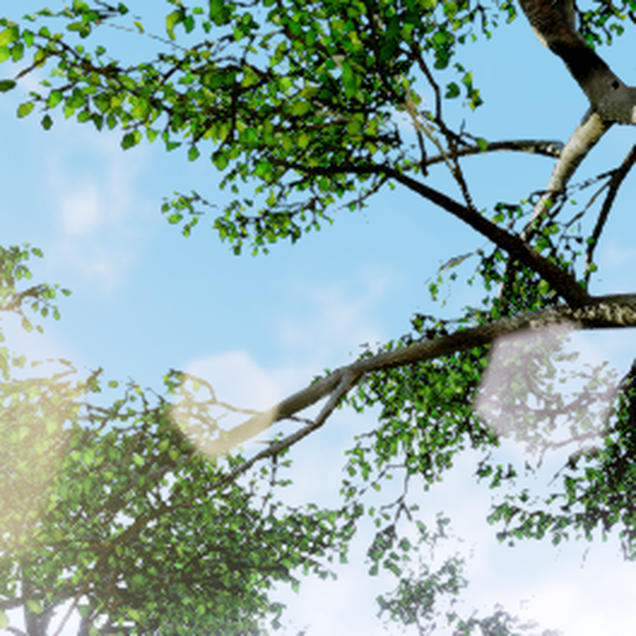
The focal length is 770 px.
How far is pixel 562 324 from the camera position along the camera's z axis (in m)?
6.27

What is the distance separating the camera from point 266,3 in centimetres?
557

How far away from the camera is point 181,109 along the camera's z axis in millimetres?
5822

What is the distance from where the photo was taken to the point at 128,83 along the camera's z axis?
542 cm

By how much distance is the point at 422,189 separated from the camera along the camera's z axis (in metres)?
5.85

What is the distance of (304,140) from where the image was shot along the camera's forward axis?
240 inches

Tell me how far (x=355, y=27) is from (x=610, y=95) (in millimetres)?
2959

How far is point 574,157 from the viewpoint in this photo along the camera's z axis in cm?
906

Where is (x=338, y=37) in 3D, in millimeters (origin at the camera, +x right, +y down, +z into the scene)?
(155, -1748, 5114)

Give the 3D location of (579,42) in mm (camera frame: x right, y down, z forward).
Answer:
(2509, -2573, 7491)

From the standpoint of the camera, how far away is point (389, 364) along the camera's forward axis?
760 cm

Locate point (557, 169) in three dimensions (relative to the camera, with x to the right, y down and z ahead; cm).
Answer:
(302, -180, 967)

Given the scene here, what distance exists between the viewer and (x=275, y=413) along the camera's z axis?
26.9ft

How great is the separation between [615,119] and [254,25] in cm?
359

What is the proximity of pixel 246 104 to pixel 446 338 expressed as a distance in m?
3.90

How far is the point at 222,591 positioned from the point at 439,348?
4831 mm
